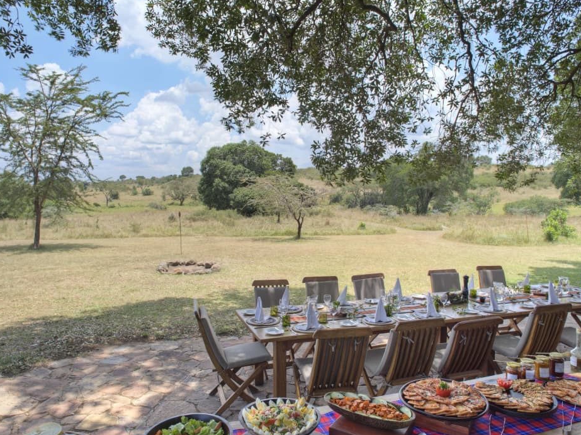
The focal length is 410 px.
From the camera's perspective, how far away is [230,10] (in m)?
5.47

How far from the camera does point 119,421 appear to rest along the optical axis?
396 cm

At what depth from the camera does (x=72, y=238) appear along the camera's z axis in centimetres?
2206

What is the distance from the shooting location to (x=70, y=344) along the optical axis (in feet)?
20.8

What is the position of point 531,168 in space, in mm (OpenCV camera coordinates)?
(4660, -937, 8075)

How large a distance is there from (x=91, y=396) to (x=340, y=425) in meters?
3.77

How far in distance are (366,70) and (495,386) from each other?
5543 mm

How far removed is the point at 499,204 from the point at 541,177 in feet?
50.4

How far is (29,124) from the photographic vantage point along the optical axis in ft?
60.0

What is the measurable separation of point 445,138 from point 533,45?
1.83m

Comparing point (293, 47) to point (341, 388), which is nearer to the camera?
point (341, 388)

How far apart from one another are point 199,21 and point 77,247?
16138 mm

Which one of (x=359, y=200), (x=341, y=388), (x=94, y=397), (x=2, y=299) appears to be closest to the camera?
(x=341, y=388)

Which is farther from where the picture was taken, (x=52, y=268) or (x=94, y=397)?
(x=52, y=268)

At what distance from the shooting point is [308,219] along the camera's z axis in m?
29.6

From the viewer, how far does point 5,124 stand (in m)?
17.8

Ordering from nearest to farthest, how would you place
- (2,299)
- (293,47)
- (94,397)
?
(94,397), (293,47), (2,299)

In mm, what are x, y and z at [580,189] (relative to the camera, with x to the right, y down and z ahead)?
(8461, -807, 12183)

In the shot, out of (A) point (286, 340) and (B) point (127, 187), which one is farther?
(B) point (127, 187)

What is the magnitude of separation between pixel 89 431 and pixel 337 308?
9.33ft

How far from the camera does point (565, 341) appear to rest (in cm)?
515

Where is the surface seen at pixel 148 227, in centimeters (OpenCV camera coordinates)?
(-849, 60, 2447)

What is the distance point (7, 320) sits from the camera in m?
7.90
